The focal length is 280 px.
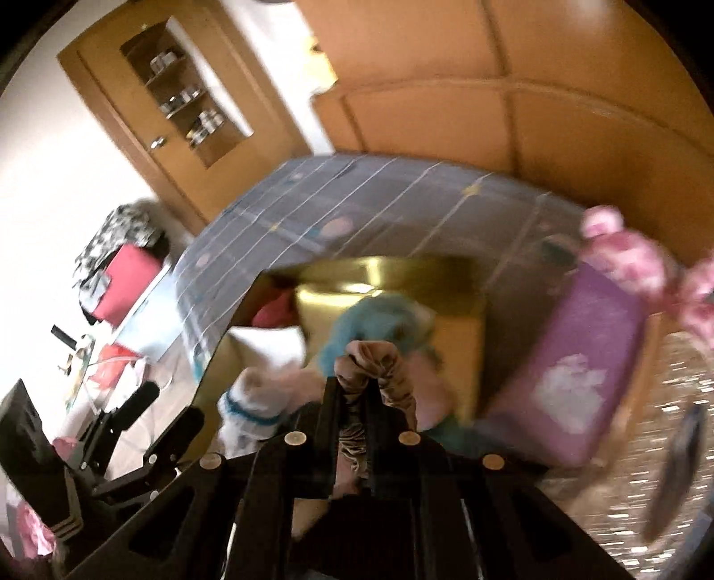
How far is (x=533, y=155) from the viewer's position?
295mm

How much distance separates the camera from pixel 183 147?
3.913ft

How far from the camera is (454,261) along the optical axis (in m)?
0.241

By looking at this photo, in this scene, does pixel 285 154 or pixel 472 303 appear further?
pixel 285 154

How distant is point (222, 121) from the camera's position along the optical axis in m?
1.859

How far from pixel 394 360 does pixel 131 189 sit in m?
1.848

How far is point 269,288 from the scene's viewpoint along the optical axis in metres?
0.369

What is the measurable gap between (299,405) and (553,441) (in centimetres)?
20.1

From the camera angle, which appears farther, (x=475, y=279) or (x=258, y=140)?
(x=258, y=140)

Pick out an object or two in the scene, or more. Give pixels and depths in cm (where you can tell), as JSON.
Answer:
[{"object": "bunched tan cloth", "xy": [371, 362], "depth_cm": 10.4}, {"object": "purple box", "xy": [575, 357], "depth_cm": 10.6}, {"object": "pink patterned soft toy", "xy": [624, 250]}]

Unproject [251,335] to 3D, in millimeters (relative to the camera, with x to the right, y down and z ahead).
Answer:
(-115, 27, 302)

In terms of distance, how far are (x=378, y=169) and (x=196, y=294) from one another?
45.4cm

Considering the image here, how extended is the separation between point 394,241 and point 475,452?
0.921ft

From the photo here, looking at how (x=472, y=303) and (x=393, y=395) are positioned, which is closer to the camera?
(x=393, y=395)

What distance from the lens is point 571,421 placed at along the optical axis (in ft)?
0.305

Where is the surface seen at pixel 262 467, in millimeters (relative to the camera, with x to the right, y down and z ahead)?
(-24, 42, 63)

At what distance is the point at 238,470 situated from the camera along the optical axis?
2.63 inches

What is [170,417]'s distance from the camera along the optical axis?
1.098 m
